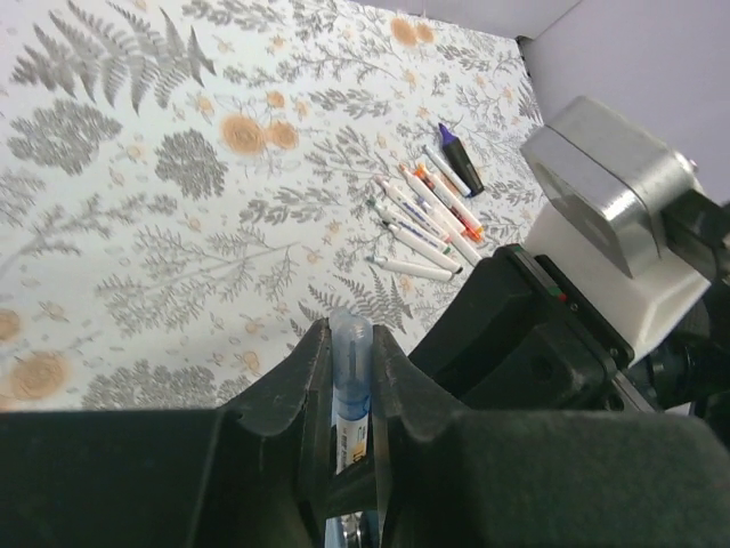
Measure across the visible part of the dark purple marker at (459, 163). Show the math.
True span ≈ 9.6 cm
Edges: (440, 124), (475, 194)
Span in pixels = √((475 - 440)² + (194 - 124)²) = 78 px
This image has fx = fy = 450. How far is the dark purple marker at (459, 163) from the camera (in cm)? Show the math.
Distance from the camera = focal length × true span / span in pixels = 450 × 9.6 / 78 = 55.4 cm
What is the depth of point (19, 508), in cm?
2.9
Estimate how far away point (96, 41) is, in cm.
35.9
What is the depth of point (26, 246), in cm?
30.1
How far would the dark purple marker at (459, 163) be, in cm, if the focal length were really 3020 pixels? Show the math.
Distance from the camera = focal length × true span / span in pixels = 3020 × 9.6 / 78 = 371.7 cm
